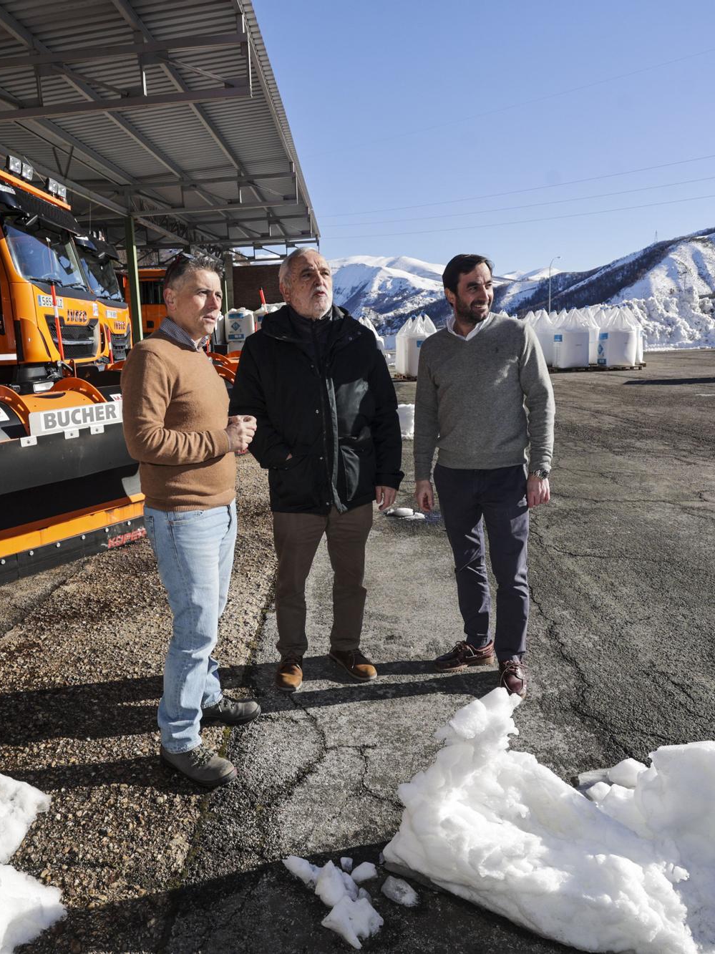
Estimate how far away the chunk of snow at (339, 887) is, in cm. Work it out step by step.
Opposite edges: (325, 864), (355, 899)
Real span ≈ 13.8 cm
Apparent span = √((355 - 325)² + (899 - 864)²) = 46 px
Focal length ≈ 690 px
Depth = focal length × real span / apparent span = 690 × 13.8 / 46 = 207.0 cm
